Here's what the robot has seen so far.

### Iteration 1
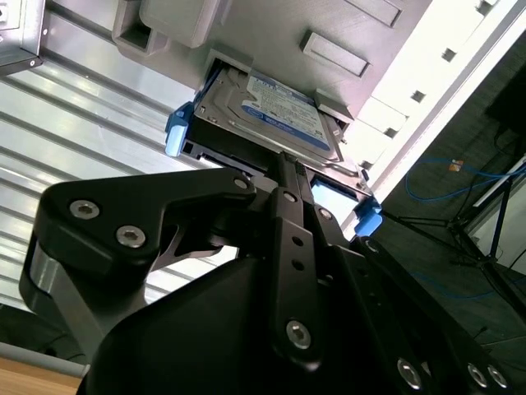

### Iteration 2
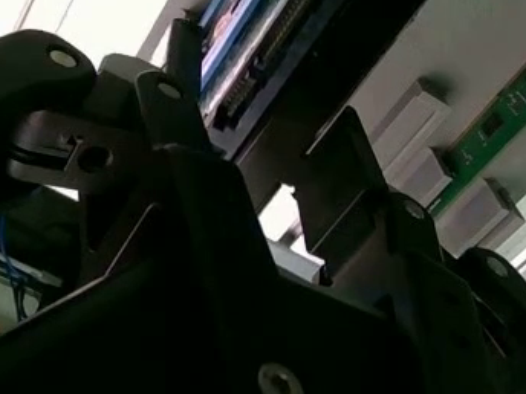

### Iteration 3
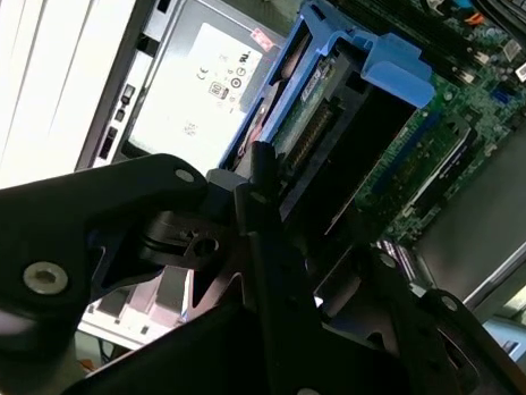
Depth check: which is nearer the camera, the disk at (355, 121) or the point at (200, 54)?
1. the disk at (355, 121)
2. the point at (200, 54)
1.
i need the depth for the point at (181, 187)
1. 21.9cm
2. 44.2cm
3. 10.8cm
3.
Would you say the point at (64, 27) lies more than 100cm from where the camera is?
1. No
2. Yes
1.
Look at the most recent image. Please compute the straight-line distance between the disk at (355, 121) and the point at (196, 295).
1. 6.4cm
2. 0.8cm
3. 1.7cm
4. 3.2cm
1.
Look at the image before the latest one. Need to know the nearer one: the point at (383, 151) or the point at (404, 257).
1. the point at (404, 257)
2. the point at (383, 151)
1.
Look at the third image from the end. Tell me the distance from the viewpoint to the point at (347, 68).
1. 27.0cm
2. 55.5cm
1.
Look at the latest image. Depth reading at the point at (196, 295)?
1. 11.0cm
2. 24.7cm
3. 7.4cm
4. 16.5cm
1.
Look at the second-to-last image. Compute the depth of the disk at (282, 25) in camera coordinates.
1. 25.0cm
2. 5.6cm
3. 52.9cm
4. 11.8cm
4.
